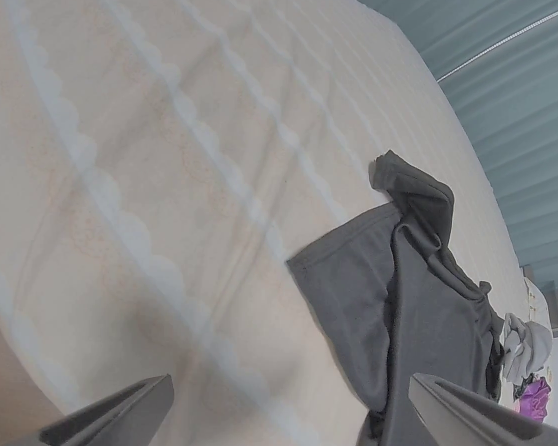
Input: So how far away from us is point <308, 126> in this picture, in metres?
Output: ~0.239 metres
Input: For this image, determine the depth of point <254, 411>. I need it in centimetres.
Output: ~12.4 centimetres
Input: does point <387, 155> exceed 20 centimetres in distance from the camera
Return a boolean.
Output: true
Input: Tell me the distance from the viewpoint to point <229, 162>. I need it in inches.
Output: ~6.9 inches
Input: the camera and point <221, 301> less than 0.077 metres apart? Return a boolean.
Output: false
